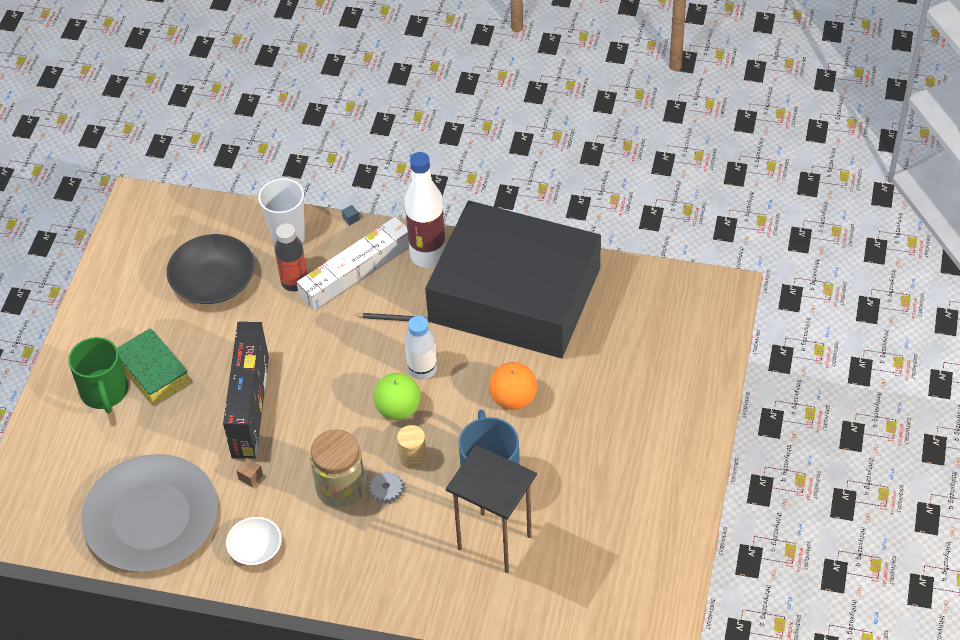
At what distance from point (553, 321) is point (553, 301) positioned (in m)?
0.04

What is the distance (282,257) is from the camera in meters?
3.03

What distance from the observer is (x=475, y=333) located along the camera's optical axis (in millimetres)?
3025

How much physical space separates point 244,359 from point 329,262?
26.2 cm

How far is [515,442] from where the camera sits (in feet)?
9.23

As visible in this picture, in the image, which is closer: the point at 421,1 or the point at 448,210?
the point at 448,210

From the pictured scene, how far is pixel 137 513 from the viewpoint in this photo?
9.333ft

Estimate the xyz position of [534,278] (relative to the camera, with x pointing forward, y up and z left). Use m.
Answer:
(2.981, 0.065, -0.085)

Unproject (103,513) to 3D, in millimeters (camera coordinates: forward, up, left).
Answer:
(2841, -288, 560)

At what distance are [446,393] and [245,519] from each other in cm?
37.4

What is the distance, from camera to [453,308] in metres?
2.99

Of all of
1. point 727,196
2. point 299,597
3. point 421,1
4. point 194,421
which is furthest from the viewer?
point 421,1

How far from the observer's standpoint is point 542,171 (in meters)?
4.12

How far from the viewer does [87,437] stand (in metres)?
2.94

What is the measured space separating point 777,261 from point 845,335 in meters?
0.23

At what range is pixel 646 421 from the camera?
291.8 cm

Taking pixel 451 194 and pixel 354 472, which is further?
pixel 451 194
